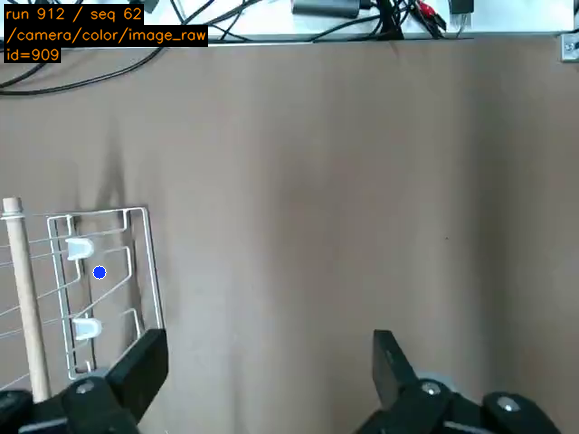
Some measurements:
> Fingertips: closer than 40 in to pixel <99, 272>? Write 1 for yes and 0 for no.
1
